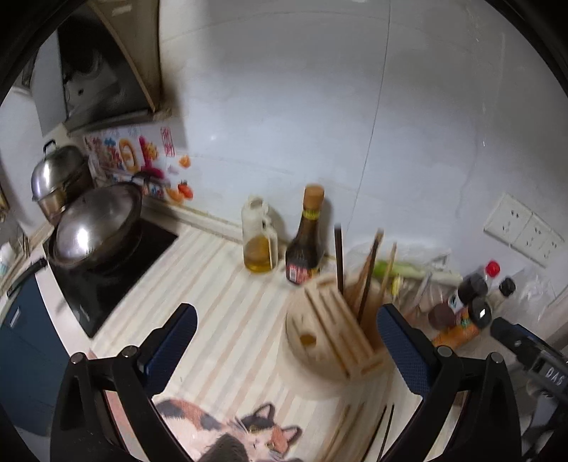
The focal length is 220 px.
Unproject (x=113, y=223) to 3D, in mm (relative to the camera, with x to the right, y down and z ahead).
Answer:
(-424, -43, 412)

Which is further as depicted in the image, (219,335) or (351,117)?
(219,335)

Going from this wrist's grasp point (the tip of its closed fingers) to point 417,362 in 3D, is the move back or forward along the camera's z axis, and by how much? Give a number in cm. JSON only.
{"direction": "back", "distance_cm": 6.9}

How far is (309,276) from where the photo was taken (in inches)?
17.76

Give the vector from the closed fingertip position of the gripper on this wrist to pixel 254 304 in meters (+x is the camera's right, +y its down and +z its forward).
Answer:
(-0.066, 0.103, 0.327)

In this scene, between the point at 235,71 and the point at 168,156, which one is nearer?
the point at 235,71

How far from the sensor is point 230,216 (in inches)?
21.78

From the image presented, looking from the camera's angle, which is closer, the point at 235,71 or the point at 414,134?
the point at 414,134

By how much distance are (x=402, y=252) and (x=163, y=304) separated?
52.5 cm

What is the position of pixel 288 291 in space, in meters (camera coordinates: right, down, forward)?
(0.007, 0.114, 0.485)

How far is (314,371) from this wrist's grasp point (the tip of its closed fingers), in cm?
11.6

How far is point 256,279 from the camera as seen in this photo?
50.3 centimetres

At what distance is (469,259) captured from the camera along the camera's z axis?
33.4cm

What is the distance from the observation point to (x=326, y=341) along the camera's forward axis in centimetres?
21.4

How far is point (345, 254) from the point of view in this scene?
46.7cm

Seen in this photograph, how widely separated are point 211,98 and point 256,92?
0.334ft

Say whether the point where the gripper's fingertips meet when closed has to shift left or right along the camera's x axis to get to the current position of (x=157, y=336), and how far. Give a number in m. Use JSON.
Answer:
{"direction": "left", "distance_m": 0.053}

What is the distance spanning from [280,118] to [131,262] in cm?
53.2

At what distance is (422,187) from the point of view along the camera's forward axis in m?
0.302

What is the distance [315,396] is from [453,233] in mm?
387

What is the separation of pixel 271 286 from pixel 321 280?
0.242 metres

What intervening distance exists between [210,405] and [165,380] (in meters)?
0.346

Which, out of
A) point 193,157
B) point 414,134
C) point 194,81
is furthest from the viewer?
point 193,157

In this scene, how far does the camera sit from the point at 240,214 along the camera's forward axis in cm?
53.1

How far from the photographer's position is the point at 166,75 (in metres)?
0.318

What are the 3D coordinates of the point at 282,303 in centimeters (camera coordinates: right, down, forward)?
(-0.5, 13.7, 46.2)

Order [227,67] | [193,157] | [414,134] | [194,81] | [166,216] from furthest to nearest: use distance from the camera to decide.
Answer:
[166,216]
[193,157]
[194,81]
[227,67]
[414,134]
